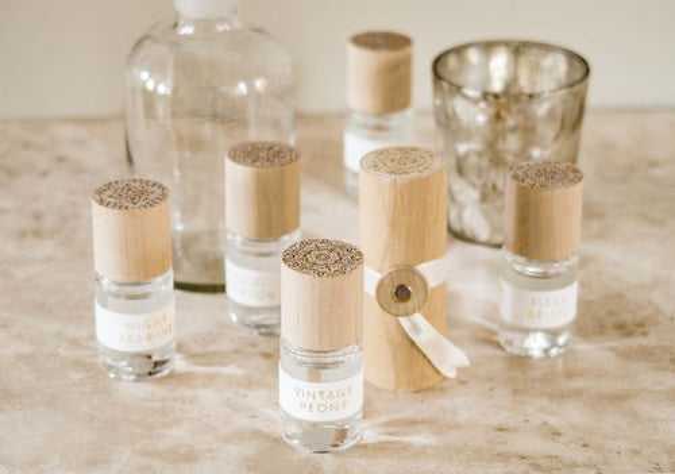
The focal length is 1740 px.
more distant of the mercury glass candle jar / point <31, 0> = point <31, 0>
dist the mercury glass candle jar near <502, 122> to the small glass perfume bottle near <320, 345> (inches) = 7.2
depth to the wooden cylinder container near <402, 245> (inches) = 25.2
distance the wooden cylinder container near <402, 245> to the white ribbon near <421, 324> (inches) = 1.3
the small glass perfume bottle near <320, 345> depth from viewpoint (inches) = 23.9
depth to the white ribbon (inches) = 25.7
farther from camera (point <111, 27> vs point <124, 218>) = point <111, 27>
